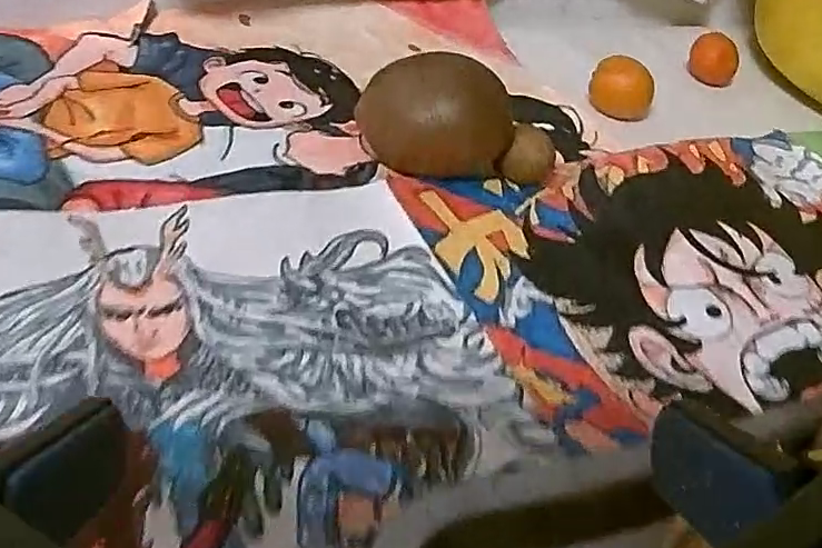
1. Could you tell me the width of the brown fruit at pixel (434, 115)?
6.7 cm.
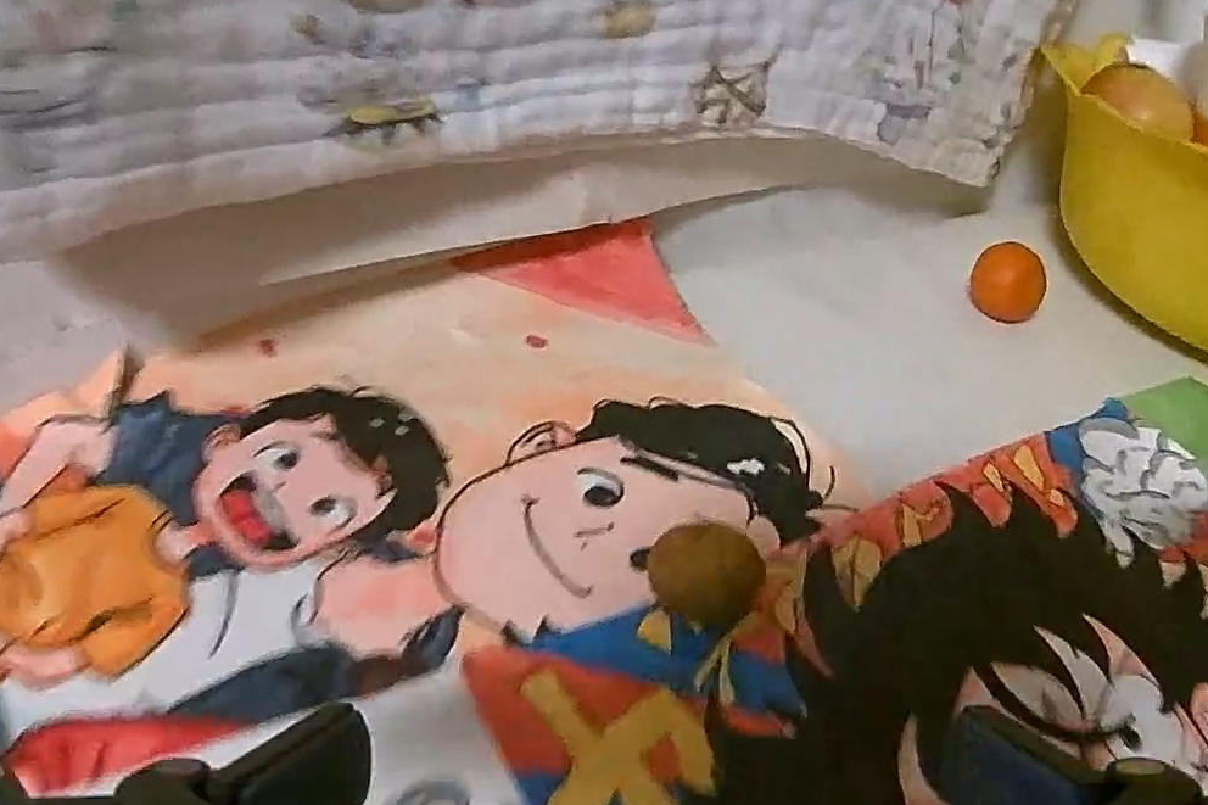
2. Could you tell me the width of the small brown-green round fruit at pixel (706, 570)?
3.0 cm.
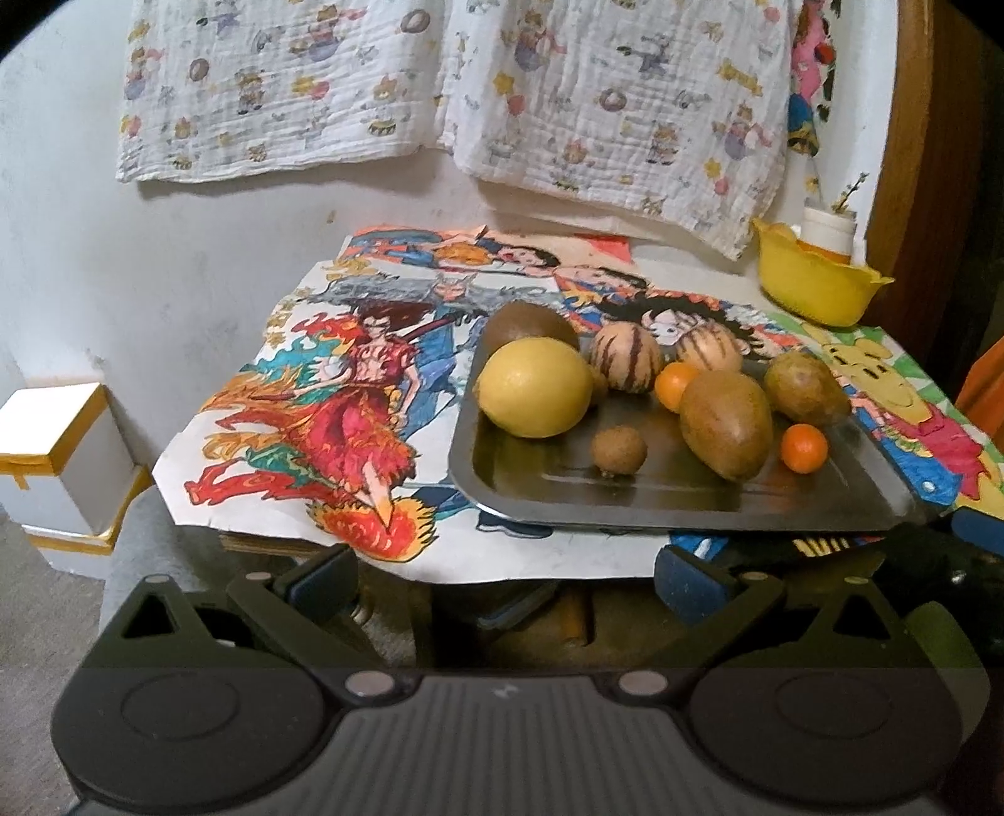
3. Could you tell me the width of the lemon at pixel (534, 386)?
5.9 cm.
